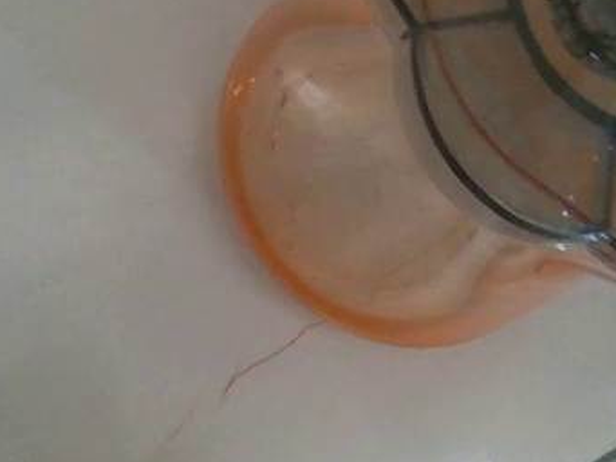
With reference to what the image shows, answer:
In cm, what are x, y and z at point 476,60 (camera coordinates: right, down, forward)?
(2.5, -2.6, 10.9)

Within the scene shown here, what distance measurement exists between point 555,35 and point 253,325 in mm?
102

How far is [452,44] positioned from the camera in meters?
0.108

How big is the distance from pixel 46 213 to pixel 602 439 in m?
0.171

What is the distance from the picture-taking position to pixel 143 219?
17.8 cm

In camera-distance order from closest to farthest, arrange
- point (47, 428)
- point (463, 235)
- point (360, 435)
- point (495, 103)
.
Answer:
point (495, 103), point (47, 428), point (360, 435), point (463, 235)

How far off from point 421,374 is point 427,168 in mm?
99

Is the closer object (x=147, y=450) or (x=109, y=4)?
(x=147, y=450)

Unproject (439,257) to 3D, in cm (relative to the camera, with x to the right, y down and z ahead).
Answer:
(3.8, 0.8, 20.3)

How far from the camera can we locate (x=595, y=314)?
219mm

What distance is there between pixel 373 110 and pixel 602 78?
0.098 m

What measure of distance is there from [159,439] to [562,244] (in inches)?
4.19

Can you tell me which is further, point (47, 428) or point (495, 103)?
point (47, 428)

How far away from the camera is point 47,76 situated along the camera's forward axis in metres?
0.178

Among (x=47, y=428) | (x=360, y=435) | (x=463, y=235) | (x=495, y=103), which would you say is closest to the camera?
(x=495, y=103)

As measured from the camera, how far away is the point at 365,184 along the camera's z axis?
201 mm

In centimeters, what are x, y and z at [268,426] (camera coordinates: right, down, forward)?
(-1.0, 4.9, 17.6)

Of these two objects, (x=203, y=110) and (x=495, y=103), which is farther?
(x=203, y=110)

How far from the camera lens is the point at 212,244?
0.598ft

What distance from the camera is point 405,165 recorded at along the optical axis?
207 millimetres

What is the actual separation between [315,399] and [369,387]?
1.6 centimetres

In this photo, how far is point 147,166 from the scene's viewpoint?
181 millimetres

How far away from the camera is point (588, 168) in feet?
0.364
